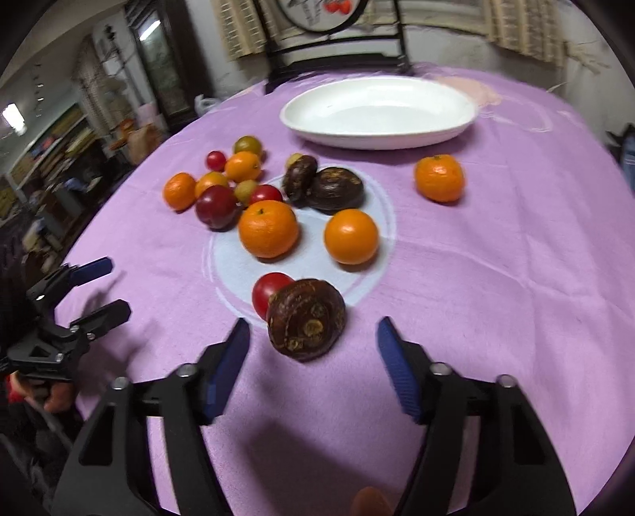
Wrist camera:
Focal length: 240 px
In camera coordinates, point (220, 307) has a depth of 159 millimetres.
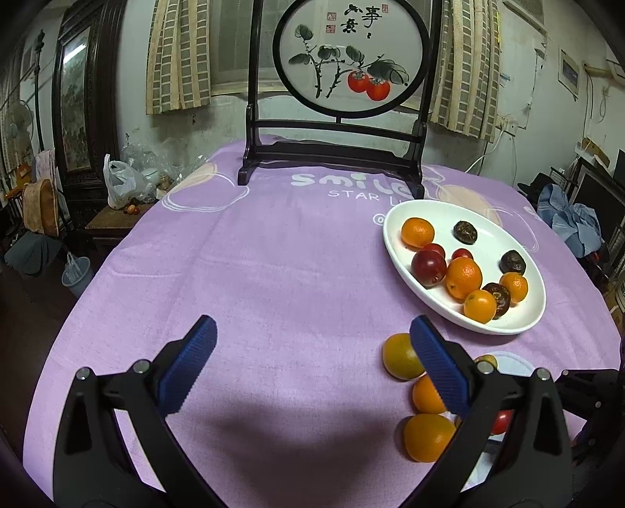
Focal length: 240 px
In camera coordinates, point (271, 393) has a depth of 153 millimetres.
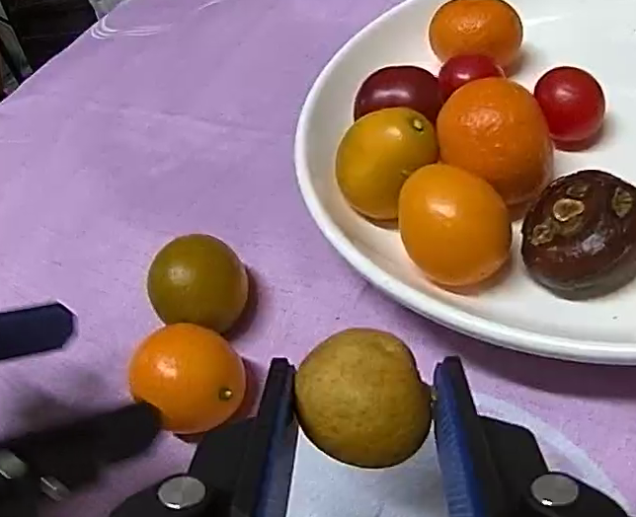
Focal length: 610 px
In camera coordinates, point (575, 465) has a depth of 151 millimetres.
